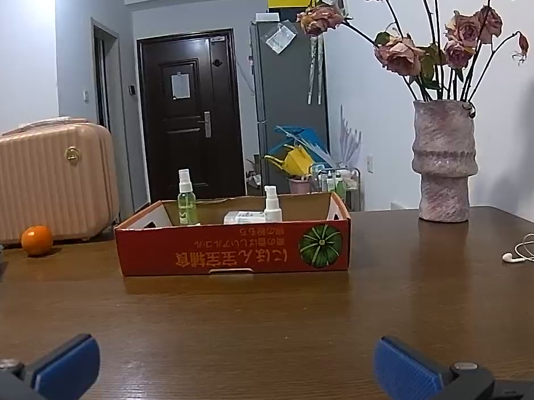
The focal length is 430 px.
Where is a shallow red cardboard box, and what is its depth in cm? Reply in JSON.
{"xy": [311, 237], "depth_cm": 55.0}
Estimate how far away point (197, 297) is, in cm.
51.2
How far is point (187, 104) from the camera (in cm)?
489.4
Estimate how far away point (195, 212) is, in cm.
76.2
